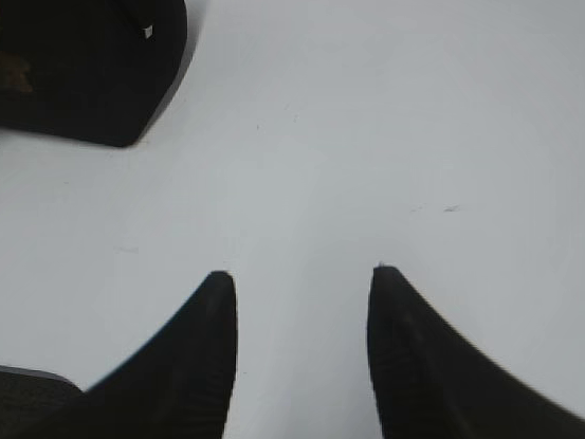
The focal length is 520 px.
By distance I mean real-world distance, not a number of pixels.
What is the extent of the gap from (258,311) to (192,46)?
0.282m

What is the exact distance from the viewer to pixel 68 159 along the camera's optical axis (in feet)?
1.425

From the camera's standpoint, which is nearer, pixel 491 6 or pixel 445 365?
pixel 445 365

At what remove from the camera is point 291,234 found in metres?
0.393

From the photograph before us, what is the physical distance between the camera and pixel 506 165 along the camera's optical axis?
0.425 meters

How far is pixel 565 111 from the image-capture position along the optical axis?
45.5 cm

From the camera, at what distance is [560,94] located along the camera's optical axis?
1.529ft

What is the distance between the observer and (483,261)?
1.242ft

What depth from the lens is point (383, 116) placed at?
17.90 inches

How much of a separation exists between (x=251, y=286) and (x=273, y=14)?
0.303 metres

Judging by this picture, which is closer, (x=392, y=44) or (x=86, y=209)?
(x=86, y=209)

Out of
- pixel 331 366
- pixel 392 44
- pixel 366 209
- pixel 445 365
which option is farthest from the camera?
pixel 392 44

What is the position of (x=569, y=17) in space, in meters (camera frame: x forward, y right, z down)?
(0.522, 0.285, -0.208)

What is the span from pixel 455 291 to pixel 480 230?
0.189 ft

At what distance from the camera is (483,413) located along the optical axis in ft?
0.223

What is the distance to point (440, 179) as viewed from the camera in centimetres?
41.8

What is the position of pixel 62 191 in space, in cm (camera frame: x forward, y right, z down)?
(41.7, -18.0, -2.2)

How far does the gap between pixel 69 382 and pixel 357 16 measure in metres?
0.418

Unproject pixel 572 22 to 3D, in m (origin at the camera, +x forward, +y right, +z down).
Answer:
(0.518, 0.286, -0.201)

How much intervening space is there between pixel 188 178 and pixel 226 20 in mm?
197

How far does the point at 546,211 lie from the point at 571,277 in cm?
5.7

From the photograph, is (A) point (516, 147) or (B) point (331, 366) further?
(A) point (516, 147)

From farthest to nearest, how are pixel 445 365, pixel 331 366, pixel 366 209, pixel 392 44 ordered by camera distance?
pixel 392 44 → pixel 366 209 → pixel 331 366 → pixel 445 365
